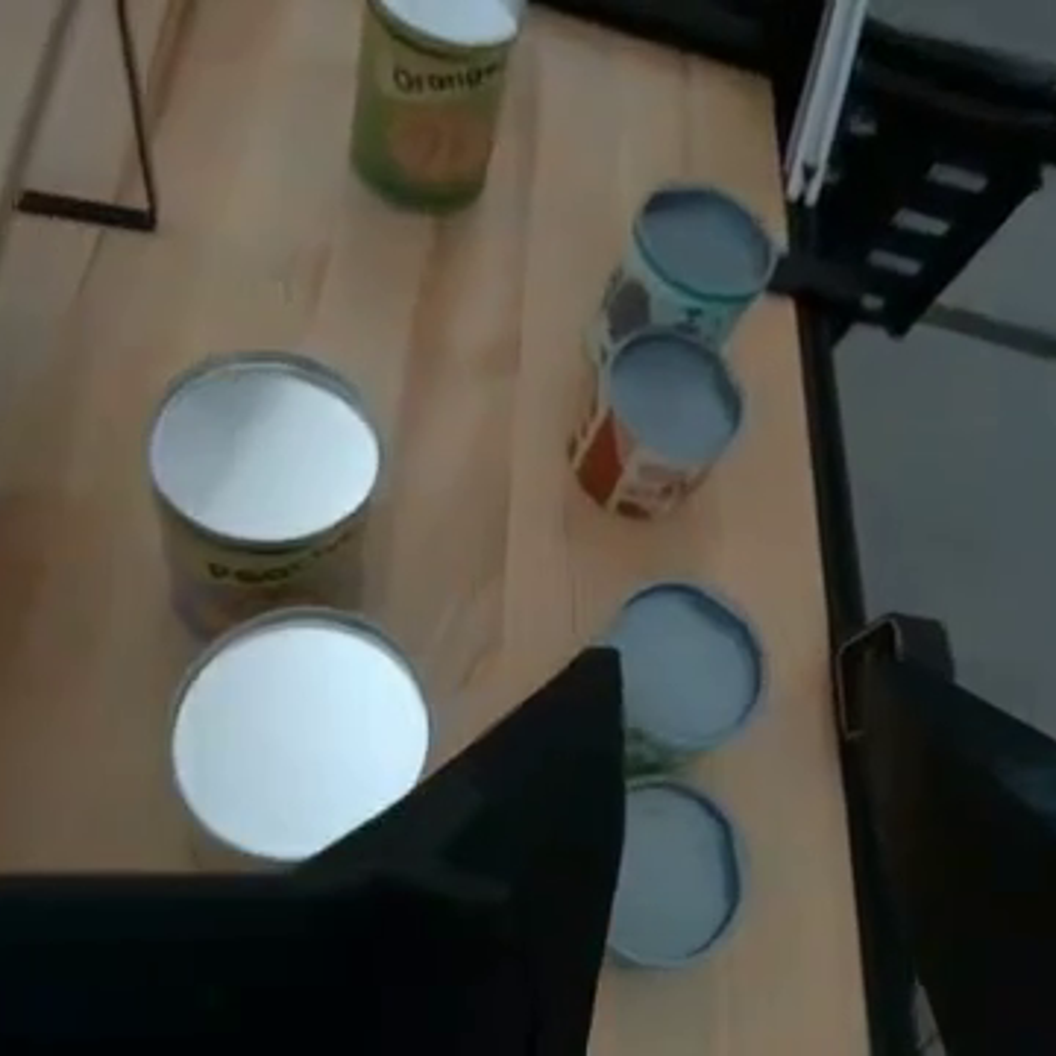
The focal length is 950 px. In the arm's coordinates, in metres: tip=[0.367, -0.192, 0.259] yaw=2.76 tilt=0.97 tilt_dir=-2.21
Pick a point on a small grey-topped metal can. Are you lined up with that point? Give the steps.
Small grey-topped metal can: pixel (684, 283)
Going straight down, the gripper lands at: (426, 993)
Offset right in the image ≈ 0.056 m
Offset up in the image ≈ 0.260 m
Image right, in the arm's axes = (cos(yaw), sin(yaw)) = (cos(2.76), sin(2.76)) = (-0.928, 0.372)
Image up, in the arm's axes = (-sin(yaw), cos(yaw)) = (-0.372, -0.928)
Move = offset right * image right + offset up * image up = 0.056 * (-0.928, 0.372) + 0.260 * (-0.372, -0.928) = (-0.149, -0.220) m
Target = tip + move = (0.367, -0.192) + (-0.149, -0.220) = (0.218, -0.412) m
Length of the move = sqrt((-0.149)^2 + (-0.220)^2) = 0.266 m
Lined up (within 0.02 m)? 0.266 >= 0.02, so no
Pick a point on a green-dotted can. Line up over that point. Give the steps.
Green-dotted can: pixel (423, 165)
Going straight down, the gripper lands at: (426, 993)
Offset right in the image ≈ -0.056 m
Offset up in the image ≈ 0.343 m
Image right, in the arm's axes = (cos(yaw), sin(yaw)) = (cos(2.76), sin(2.76)) = (-0.928, 0.372)
Image up, in the arm's axes = (-sin(yaw), cos(yaw)) = (-0.372, -0.928)
Move = offset right * image right + offset up * image up = -0.056 * (-0.928, 0.372) + 0.343 * (-0.372, -0.928) = (-0.076, -0.339) m
Target = tip + move = (0.367, -0.192) + (-0.076, -0.339) = (0.291, -0.531) m
Length of the move = sqrt((-0.076)^2 + (-0.339)^2) = 0.347 m
Lined up before moving (within 0.02 m)? 0.347 >= 0.02, so no
